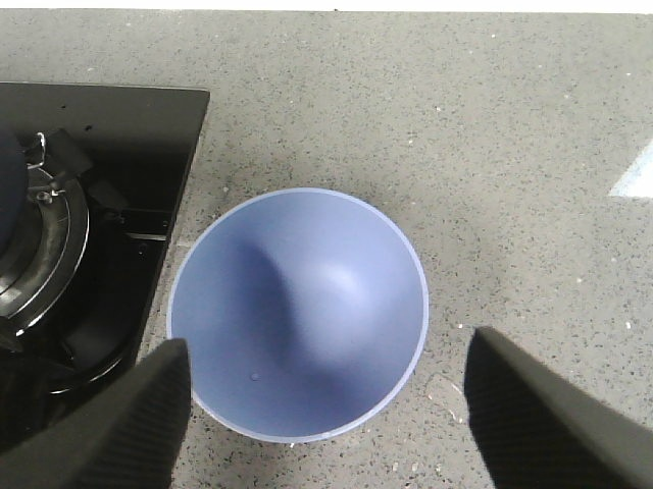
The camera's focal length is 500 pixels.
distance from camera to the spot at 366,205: 0.31 meters.
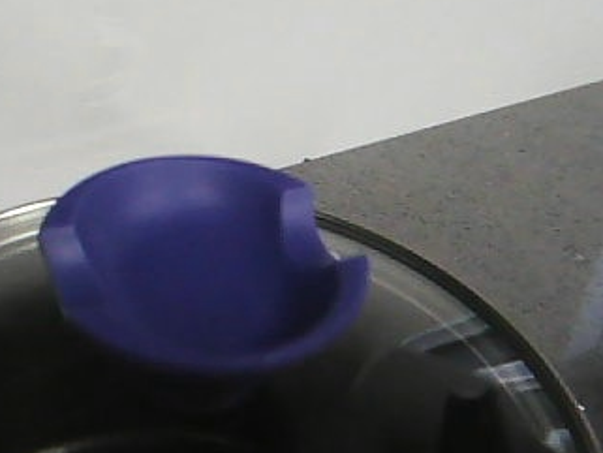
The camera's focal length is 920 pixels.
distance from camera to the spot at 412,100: 0.59 meters.
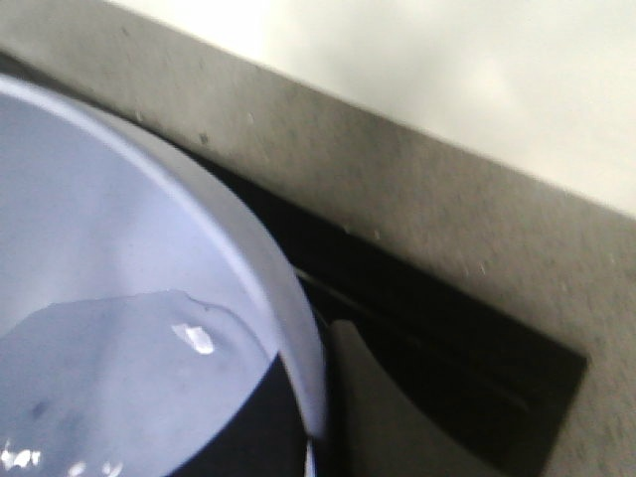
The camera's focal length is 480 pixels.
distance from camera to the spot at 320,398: 0.09 meters.
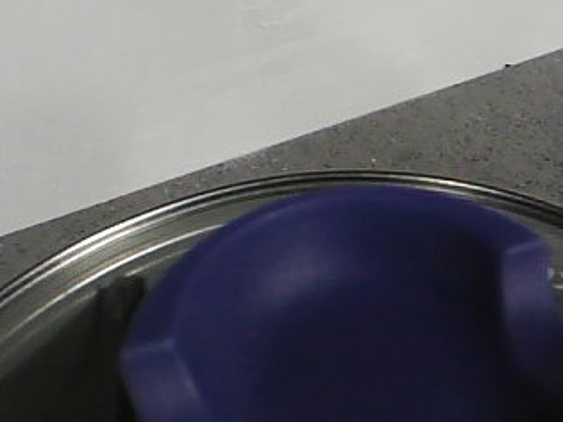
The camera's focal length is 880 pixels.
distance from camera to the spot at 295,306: 0.10 meters.
